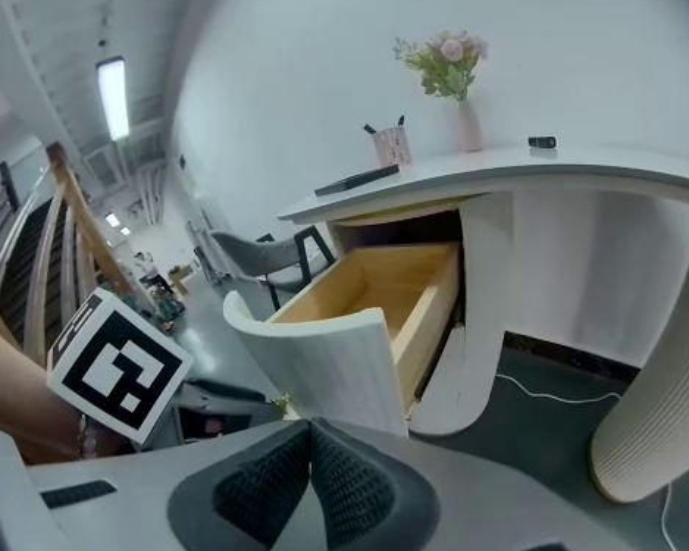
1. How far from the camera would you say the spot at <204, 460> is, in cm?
~4.6 cm
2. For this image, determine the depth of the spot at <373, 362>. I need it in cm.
~15.9 cm
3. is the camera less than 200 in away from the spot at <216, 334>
yes
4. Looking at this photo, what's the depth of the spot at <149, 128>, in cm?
~208.2 cm
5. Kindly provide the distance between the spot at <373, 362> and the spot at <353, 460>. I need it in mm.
~99 mm
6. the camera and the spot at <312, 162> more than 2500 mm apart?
no
